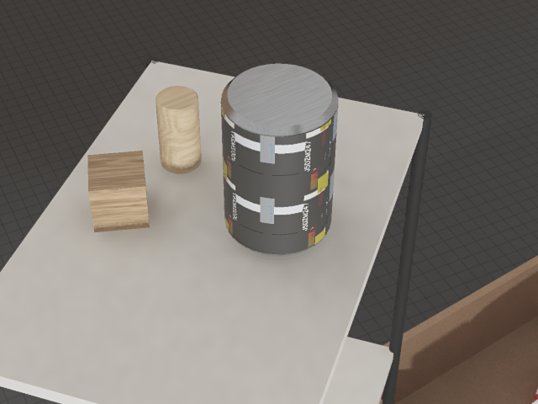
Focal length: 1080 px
Input: Can you tell how far the cylinder at (178, 129) is from the camera, in m? Just the number.
Output: 0.758
Input: Depth of the block at (118, 191) from the viewer, in m? Just the number.
Output: 0.719
Input: Report the point-to-point distance between the can at (278, 157) and the cylinder at (178, 129). I need it in m. Just the number.
Output: 0.120
